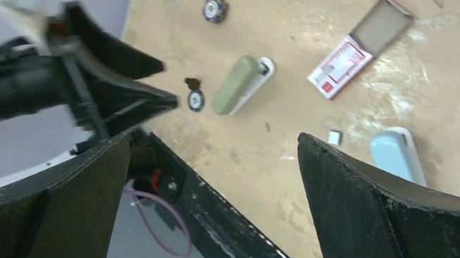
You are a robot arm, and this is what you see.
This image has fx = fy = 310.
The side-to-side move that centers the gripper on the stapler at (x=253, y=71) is 5.2 cm to the right.
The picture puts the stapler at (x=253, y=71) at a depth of 38.8 cm.
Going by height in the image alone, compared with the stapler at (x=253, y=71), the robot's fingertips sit lower.
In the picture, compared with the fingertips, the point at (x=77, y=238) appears lower.
